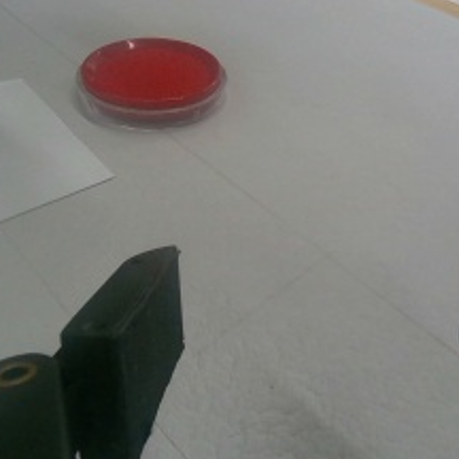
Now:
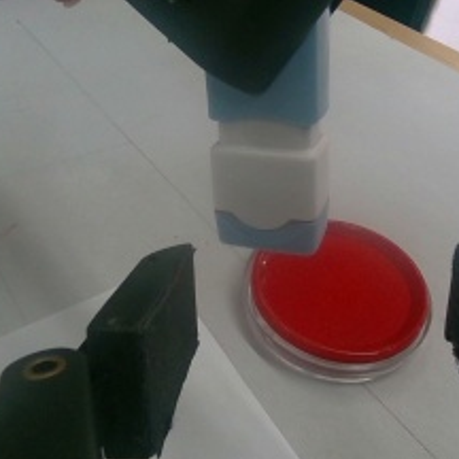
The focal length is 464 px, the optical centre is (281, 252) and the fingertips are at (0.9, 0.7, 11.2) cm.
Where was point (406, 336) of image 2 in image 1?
[206, 88]
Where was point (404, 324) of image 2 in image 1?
[205, 84]
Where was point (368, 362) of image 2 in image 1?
[176, 107]
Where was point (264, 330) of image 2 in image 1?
[92, 101]
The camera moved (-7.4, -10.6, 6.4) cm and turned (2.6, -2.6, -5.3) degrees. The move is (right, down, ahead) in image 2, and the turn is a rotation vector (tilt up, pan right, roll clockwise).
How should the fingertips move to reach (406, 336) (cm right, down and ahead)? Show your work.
In image 1: (206, 88)
Lens distortion: small
Without the rotation = (206, 88) rotated by (-2.6, 2.6, 5.3) degrees = (243, 107)
Shift in y = 107 - 336 = -229 px
Pixels from centre = 107 - 252 = -145 px
Depth = (focal length × move down - pixels from centre × move ahead) / shift = (464 × (-10.6) - (-145) × 6.4) / (-229) = (-4918.4 - (-928)) / (-229) = -3990.4 / (-229) = 17.4 cm
Right of the camera = (x - centre x) × depth / focal length = (406 - 281) × 17.4 / 464 = 4.7 cm
Down from the camera = (y - centre y) × depth / focal length = (336 - 252) × 17.4 / 464 = 3.1 cm
From the fingertips = (right, down, depth) - fingertips = (4.7, 3.1, 17.4) - (0.9, 0.7, 11.2) = (3.8, 2.4, 6.2) cm
Would the fingertips close on that exact spot? no
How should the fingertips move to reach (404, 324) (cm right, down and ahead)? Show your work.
In image 1: (205, 84)
Lens distortion: small
Without the rotation = (205, 84) rotated by (-2.6, 2.6, 5.3) degrees = (242, 103)
Shift in y = 103 - 324 = -221 px
Pixels from centre = 103 - 252 = -149 px
Depth = (focal length × move down - pixels from centre × move ahead) / shift = (464 × (-10.6) - (-149) × 6.4) / (-221) = (-4918.4 - (-953.6)) / (-221) = -3964.8 / (-221) = 17.9 cm
Right of the camera = (x - centre x) × depth / focal length = (404 - 281) × 17.9 / 464 = 4.7 cm
Down from the camera = (y - centre y) × depth / focal length = (324 - 252) × 17.9 / 464 = 2.8 cm
From the fingertips = (right, down, depth) - fingertips = (4.7, 2.8, 17.9) - (0.9, 0.7, 11.2) = (3.8, 2.1, 6.7) cm
Would the fingertips close on that exact spot? no
